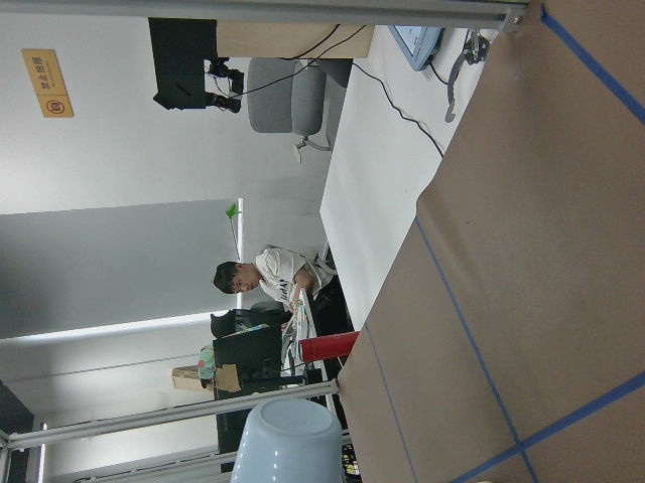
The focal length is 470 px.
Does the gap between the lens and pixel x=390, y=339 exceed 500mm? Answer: Yep.
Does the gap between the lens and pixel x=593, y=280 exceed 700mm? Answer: Nope.
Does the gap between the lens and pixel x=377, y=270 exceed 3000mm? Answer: Nope.
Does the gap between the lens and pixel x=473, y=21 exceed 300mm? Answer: Yep.
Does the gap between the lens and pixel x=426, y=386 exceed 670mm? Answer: Yep.
